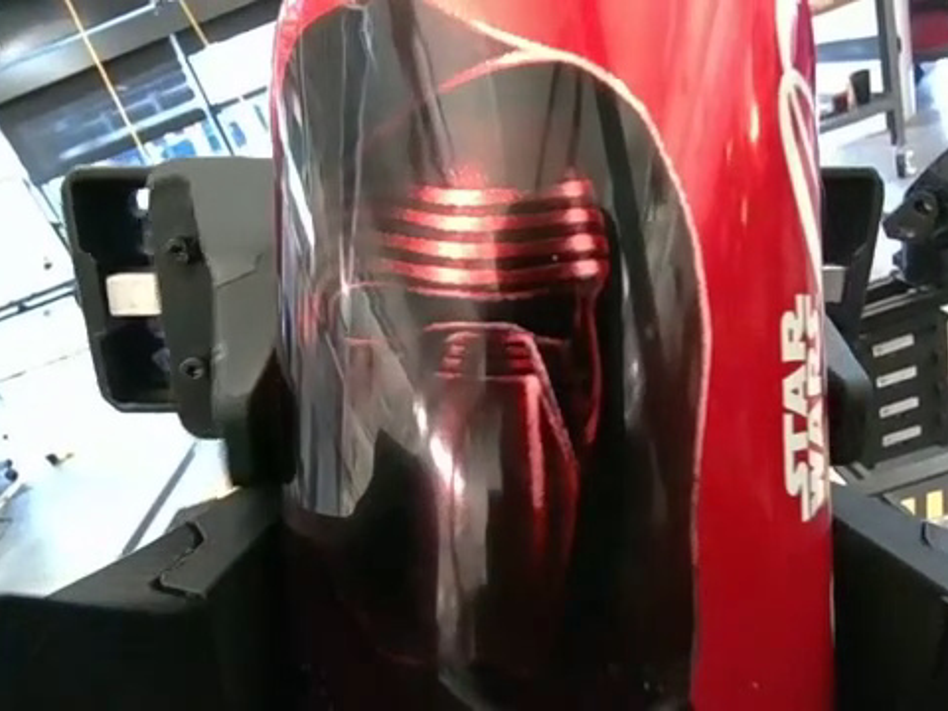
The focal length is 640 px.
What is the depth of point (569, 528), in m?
0.067
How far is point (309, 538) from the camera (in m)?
0.073
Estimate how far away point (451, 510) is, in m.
0.067
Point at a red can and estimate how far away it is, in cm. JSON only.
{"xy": [552, 200], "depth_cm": 6.5}
